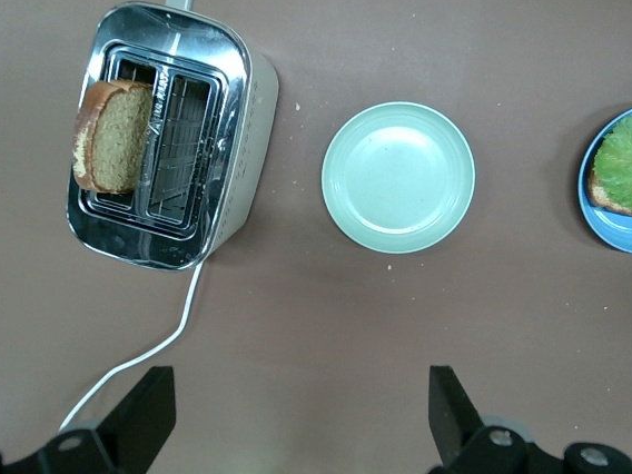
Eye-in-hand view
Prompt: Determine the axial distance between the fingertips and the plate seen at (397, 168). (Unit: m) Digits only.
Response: 0.422

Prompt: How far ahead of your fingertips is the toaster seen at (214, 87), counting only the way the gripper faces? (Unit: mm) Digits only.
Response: 244

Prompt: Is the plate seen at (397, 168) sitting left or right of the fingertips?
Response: right

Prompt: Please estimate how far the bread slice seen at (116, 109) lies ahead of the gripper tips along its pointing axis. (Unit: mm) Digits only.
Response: 225

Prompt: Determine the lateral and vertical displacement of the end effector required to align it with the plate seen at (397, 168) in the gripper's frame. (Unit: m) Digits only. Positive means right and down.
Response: 0.099, -0.083

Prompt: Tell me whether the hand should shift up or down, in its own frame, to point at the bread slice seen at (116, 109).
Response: up

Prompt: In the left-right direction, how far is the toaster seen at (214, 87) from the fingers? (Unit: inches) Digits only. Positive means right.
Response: -3.8

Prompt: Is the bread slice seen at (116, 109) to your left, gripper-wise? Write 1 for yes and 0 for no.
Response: 1

